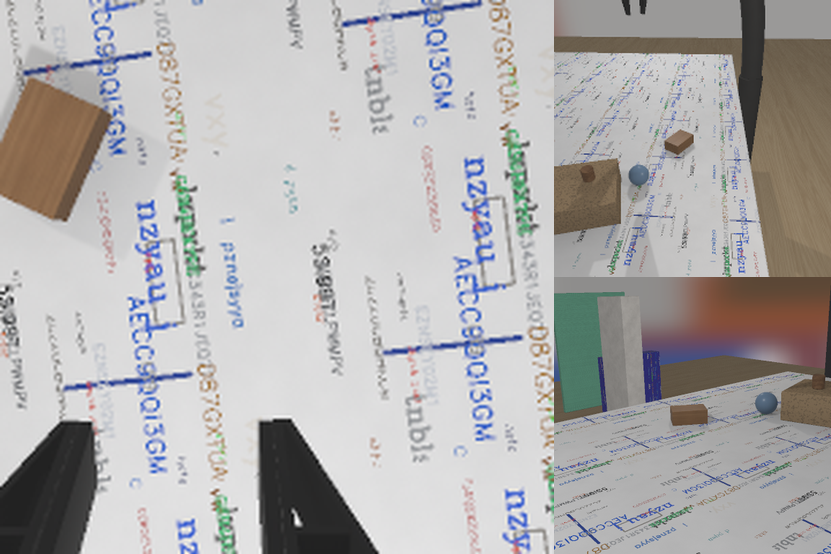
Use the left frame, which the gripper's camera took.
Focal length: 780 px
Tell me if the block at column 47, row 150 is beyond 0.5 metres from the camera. no
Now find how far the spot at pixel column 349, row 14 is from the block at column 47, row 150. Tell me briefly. It's about 0.176 metres.
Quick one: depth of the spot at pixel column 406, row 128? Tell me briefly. The camera is 0.420 metres from the spot at pixel column 406, row 128.
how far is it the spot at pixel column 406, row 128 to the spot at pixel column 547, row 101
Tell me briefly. Estimated: 0.073 metres.
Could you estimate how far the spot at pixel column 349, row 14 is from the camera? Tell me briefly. About 0.419 metres from the camera.
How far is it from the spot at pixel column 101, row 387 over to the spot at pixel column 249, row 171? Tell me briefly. Roughly 0.145 metres.
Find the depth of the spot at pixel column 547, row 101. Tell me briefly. It's about 0.417 metres away.
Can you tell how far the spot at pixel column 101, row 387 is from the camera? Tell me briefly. I'd say 0.430 metres.
